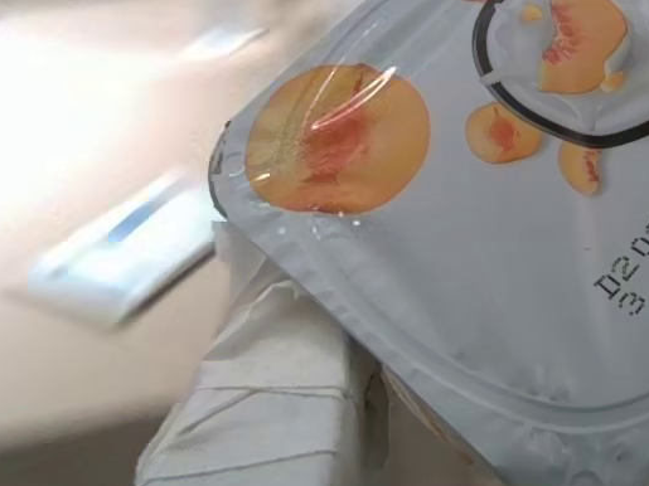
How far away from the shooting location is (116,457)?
445mm

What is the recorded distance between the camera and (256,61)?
777 millimetres

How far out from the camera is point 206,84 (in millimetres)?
753

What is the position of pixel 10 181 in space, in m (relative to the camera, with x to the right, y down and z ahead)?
(-0.225, -0.046, 0.647)

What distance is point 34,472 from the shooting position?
44.5cm

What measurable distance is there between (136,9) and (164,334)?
56.1cm

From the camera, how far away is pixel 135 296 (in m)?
0.501

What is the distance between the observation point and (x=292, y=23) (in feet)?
2.648

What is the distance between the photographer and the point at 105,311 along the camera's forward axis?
496mm

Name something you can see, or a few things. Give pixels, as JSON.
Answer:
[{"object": "cup", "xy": [546, 199]}]

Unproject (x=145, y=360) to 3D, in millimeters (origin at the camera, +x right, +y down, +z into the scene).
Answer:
(-93, 63, 464)

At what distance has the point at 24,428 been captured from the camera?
0.438 meters

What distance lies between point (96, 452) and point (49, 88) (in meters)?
0.441
